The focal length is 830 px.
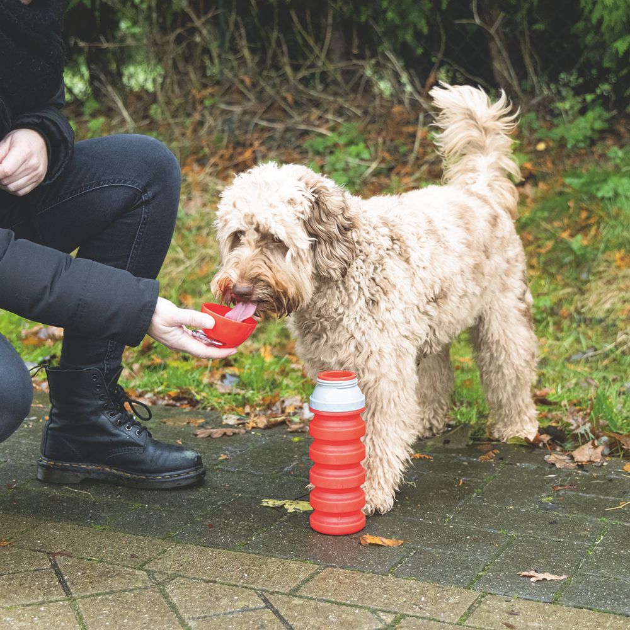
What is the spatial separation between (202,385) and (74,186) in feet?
7.22

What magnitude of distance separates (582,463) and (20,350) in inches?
166

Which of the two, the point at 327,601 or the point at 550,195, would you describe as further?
the point at 550,195

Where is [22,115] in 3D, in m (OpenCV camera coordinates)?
(-1.10, -0.75, 3.11)

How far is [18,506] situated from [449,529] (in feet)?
5.71

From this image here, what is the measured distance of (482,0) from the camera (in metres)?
8.33

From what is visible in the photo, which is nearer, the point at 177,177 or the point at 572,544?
the point at 572,544

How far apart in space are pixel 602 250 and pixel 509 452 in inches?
120

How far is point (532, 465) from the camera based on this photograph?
391 cm

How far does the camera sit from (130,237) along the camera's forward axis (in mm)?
3475

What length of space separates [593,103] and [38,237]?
6336mm

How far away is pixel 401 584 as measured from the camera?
106 inches

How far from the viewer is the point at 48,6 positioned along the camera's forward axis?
3031 millimetres

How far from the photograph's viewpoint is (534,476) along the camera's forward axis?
12.3ft

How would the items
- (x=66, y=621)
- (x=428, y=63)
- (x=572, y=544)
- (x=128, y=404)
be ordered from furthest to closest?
(x=428, y=63), (x=128, y=404), (x=572, y=544), (x=66, y=621)

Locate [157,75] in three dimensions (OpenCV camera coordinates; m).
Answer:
(-1.81, -2.76, 9.59)

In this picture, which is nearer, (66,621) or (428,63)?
(66,621)

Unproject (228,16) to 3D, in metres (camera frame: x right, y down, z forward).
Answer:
(-0.95, -3.28, 9.14)

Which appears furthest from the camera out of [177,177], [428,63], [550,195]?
[428,63]

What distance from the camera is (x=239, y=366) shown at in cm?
580

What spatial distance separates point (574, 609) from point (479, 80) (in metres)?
6.91

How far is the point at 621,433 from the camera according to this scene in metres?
4.15

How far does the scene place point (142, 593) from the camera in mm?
2629
